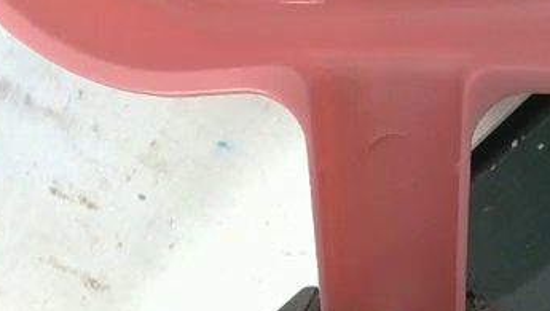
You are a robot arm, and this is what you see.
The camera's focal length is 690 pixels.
From this vantage point, how far off is the spot at (294, 23)? Use a full sentence.
=> From where the picture was taken, the spot at (294, 23) is about 129 mm away.
how far away is the spot at (155, 19) from the camera in this shot
Use a full sentence.
=> Along the camera's viewing axis, the spot at (155, 19) is 134 mm out.
Please determine how far apart the spot at (82, 176) and the spot at (168, 126) are. Use a full sentence.
=> Between the spot at (82, 176) and the spot at (168, 126), the distance is 35 mm.
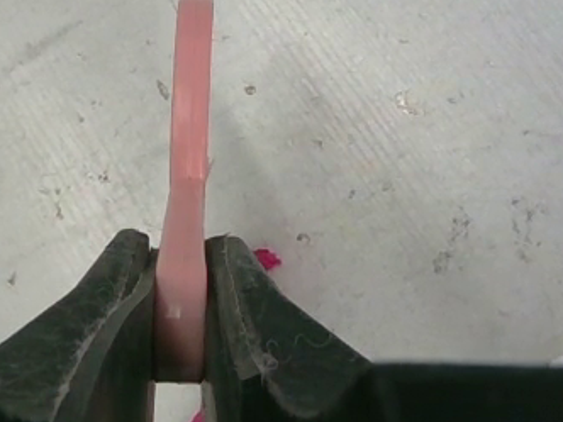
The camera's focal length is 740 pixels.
From this vantage point, how far off is the spot at (506, 255)? Use a full sentence.
=> From where the picture was taken, the spot at (506, 255) is about 352 mm away.
how far away is the spot at (211, 327) from the camera in this shot
Use a full sentence.
=> Along the camera's viewing axis, the spot at (211, 327) is 120 mm out.
Please determine how far apart the spot at (467, 209) and the spot at (526, 275) are. Use a full sentence.
=> Between the spot at (467, 209) and the spot at (526, 275), the distance is 39 mm.
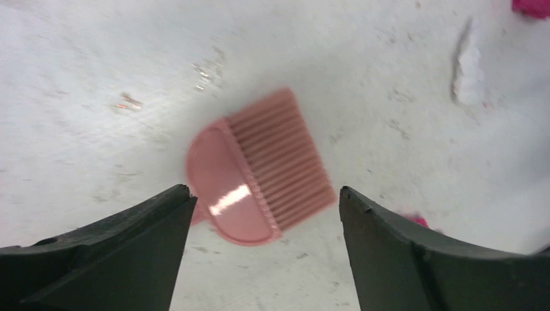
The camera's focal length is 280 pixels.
From this vantage point, how far off is the spot at (481, 164)? Use a full sentence.
=> From where the picture was taken, the spot at (481, 164) is about 310 mm away.
how far away is the spot at (316, 108) from the camera in this shot
Use a full sentence.
=> Along the camera's viewing axis, the spot at (316, 108) is 254 mm out.
Please determine how far apart the spot at (316, 108) and the spot at (107, 102) are. Use a full sentence.
=> Between the spot at (316, 108) and the spot at (107, 102), the distance is 171 mm.
